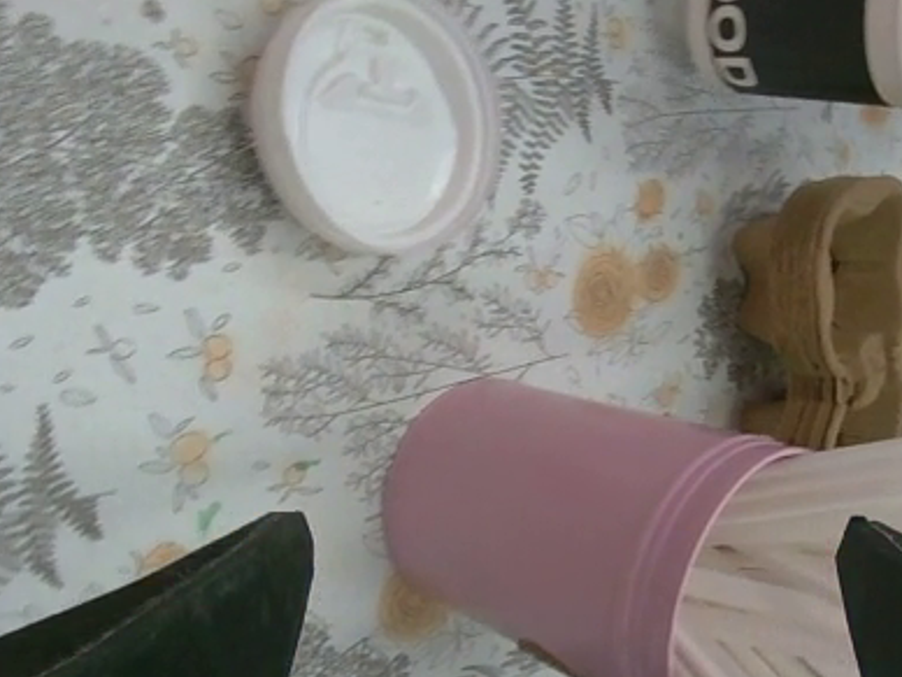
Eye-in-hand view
Which side edge of the image, left or right, would the dark paper cup @ 779,5 reach if pushed sideways along the longest route out? Answer in JSON.
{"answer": "left"}
If the round white lid @ 373,94 and the dark paper cup @ 779,5 traded places, would the round white lid @ 373,94 then be on the left or right of the dark paper cup @ 779,5 in the photo? Answer in JSON.
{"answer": "right"}
